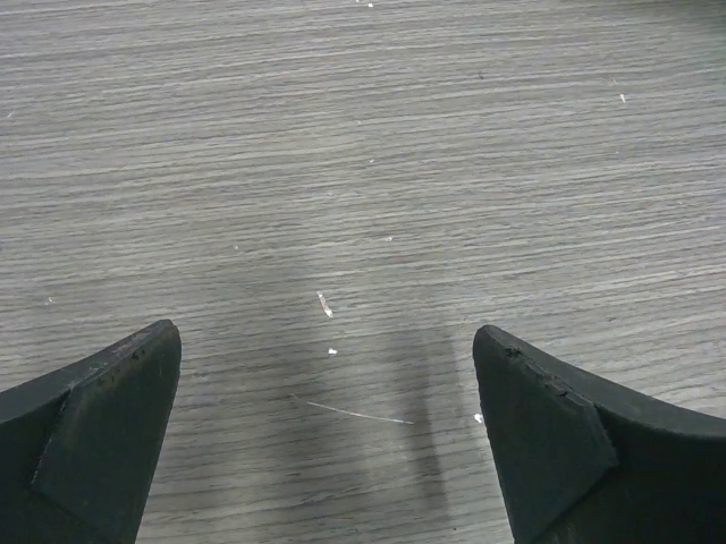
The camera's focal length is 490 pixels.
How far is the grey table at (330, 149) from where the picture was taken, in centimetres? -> about 20.2 cm
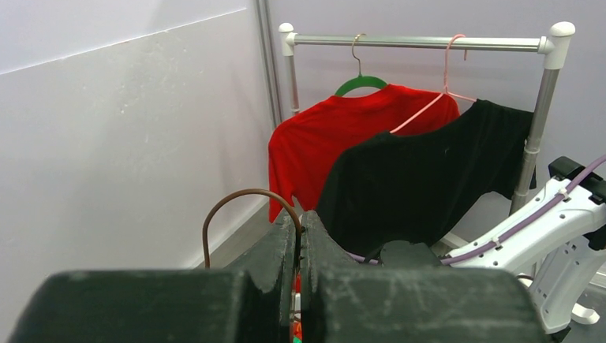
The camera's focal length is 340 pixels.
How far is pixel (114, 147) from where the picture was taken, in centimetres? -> about 68.7 cm
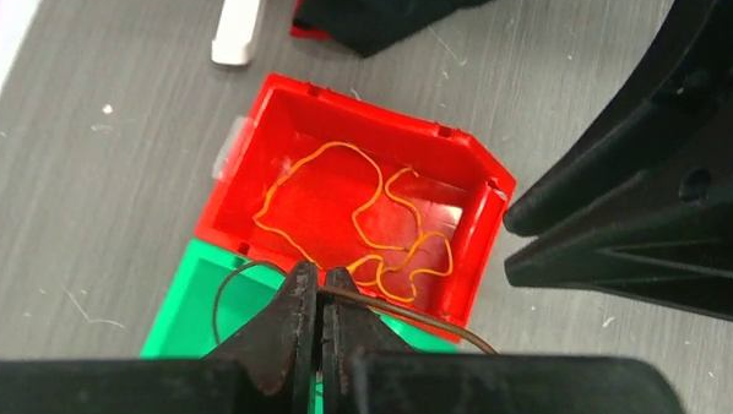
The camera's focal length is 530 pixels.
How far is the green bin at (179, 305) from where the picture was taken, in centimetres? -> about 31.8 cm
